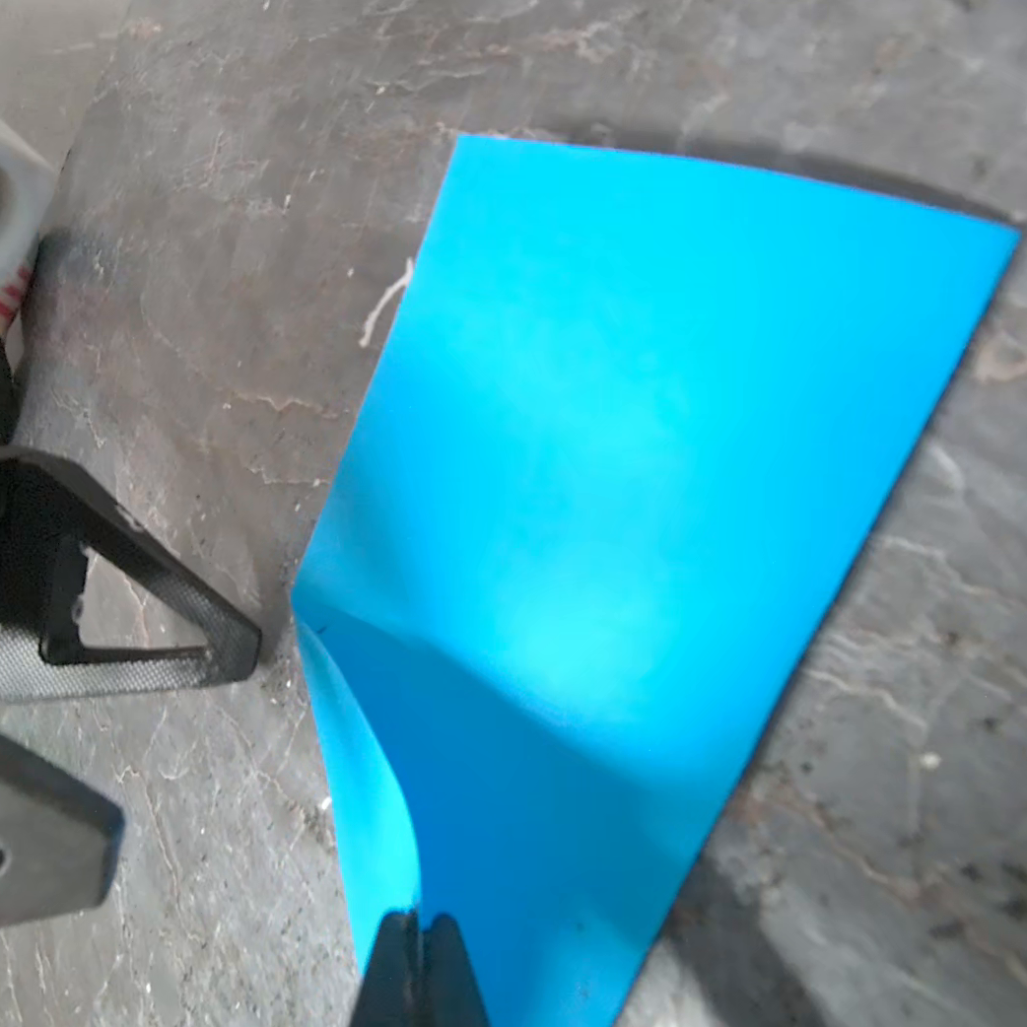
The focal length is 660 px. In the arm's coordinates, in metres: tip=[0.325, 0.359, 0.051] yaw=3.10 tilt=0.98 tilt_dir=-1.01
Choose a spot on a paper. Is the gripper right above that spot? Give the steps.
Paper: pixel (677, 344)
Spot straight below the gripper: (515, 915)
Offset right in the picture ≈ 0.037 m
Offset up in the picture ≈ 0.090 m
Picture right, in the arm's axes = (cos(yaw), sin(yaw)) = (cos(3.10), sin(3.10)) = (-0.999, 0.042)
Picture up, in the arm's axes = (-sin(yaw), cos(yaw)) = (-0.042, -0.999)
Move = offset right × picture right + offset up × picture up = 0.037 × (-0.999, 0.042) + 0.090 × (-0.042, -0.999) = (-0.041, -0.088) m
Goal = tip + move = (0.325, 0.359) + (-0.041, -0.088) = (0.284, 0.271) m
Distance to move = √((-0.041)² + (-0.088)²) = 0.097 m
Lined up (within 0.02 m)? 0.097 ≥ 0.02, so no
